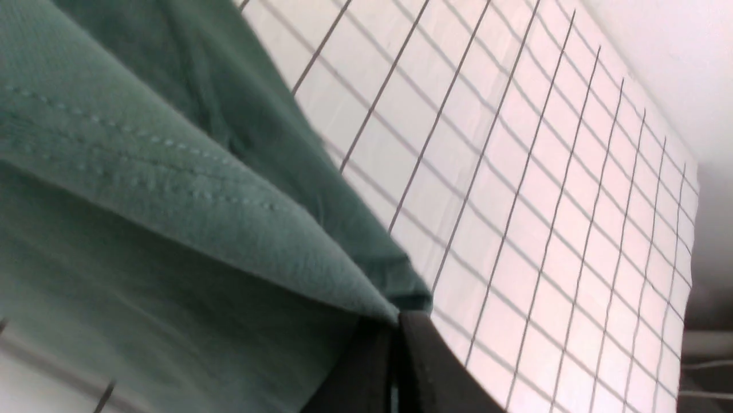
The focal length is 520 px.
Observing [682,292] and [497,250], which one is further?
[682,292]

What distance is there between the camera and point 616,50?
0.520m

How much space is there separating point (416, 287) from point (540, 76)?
239 millimetres

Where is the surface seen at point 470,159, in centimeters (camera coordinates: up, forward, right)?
(4.0, 37.0, 6.6)

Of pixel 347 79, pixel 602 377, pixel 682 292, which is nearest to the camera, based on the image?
pixel 347 79

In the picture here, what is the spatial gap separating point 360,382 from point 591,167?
17.34 inches

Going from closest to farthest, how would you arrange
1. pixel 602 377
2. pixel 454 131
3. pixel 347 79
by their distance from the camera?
pixel 347 79 → pixel 454 131 → pixel 602 377

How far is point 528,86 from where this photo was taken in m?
0.432

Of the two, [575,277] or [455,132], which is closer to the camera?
[455,132]

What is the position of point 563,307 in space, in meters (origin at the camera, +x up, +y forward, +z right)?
(-0.072, 0.408, 0.146)

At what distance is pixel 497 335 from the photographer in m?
0.354

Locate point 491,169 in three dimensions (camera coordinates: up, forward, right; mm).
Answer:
(34, 383, 84)

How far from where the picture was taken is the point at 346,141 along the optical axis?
0.302 meters

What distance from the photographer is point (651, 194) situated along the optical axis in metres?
0.533

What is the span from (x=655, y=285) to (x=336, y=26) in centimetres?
39.4

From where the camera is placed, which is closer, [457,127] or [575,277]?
[457,127]

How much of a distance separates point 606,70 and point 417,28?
0.822 ft

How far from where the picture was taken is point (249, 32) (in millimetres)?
268

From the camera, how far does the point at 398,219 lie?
12.48 inches

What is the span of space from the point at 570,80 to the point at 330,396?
0.460m

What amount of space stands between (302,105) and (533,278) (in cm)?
21.7

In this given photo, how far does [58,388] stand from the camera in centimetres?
19.5

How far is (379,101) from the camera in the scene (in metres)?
0.324
